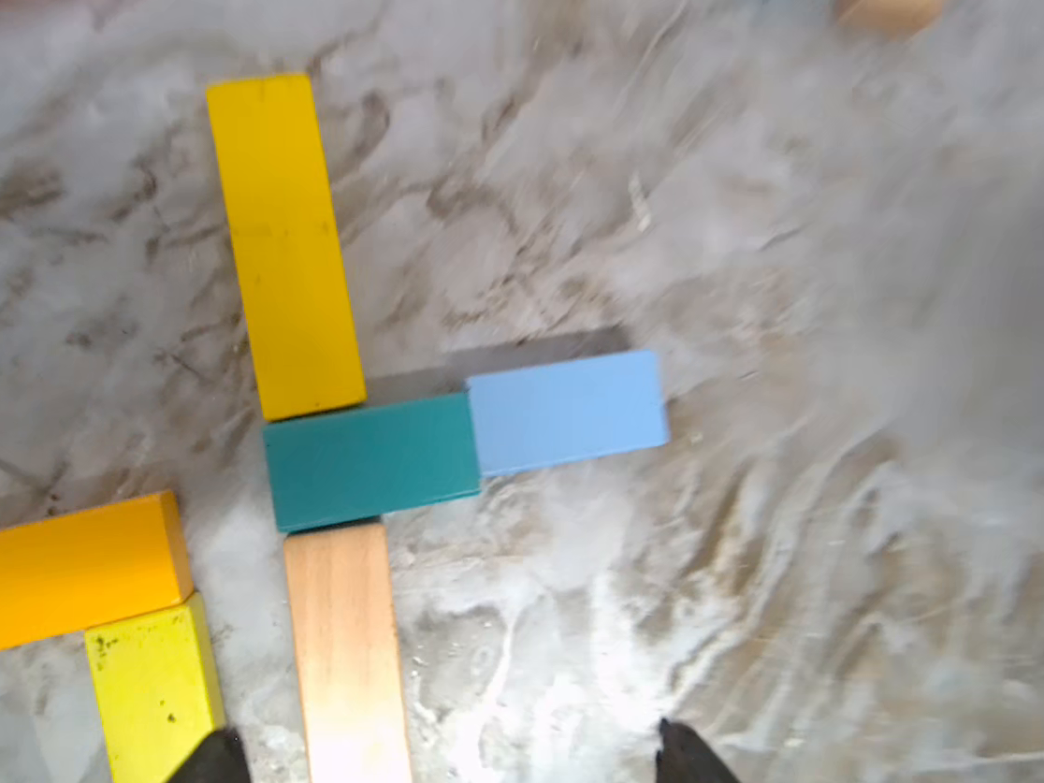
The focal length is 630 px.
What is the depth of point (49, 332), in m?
0.183
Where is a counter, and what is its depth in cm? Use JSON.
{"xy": [926, 303], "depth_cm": 22.6}
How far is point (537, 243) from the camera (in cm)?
20.5
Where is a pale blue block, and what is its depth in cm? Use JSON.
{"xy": [565, 410], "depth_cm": 19.0}
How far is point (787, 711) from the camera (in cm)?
21.5
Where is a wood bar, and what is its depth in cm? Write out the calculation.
Location: (353, 691)
Opposite edges: (301, 702), (403, 691)
Span in the image = sqrt((403 - 301)^2 + (702 - 691)^2) = 103 px
Physical span ≈ 2.9 cm
Distance = focal length * physical span / span in the image = 630 * 2.9 / 103 = 17.7 cm
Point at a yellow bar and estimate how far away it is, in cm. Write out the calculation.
Location: (283, 246)
Opposite edges: (234, 255), (338, 236)
Span in the image = sqrt((338 - 234)^2 + (255 - 236)^2) = 106 px
Physical span ≈ 2.9 cm
Distance = focal length * physical span / span in the image = 630 * 2.9 / 106 = 17.2 cm
